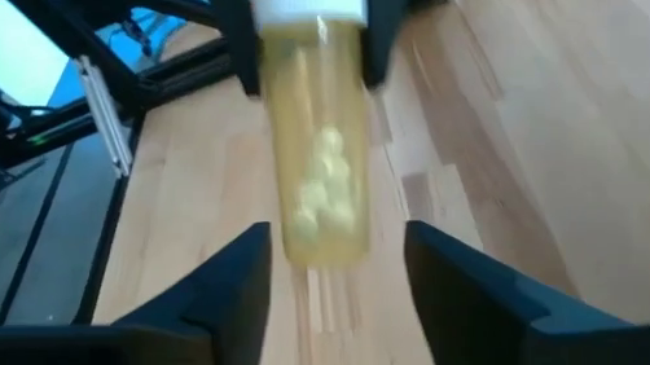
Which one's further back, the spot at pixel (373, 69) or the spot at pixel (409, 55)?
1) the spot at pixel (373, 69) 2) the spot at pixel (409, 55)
2) the spot at pixel (409, 55)
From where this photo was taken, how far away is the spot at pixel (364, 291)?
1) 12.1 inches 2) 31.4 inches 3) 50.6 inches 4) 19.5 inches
1) 12.1 inches
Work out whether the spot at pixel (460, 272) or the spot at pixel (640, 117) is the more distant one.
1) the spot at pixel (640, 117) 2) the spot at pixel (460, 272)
1) the spot at pixel (640, 117)
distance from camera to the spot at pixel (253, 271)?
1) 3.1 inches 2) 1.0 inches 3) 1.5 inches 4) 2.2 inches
1) 3.1 inches
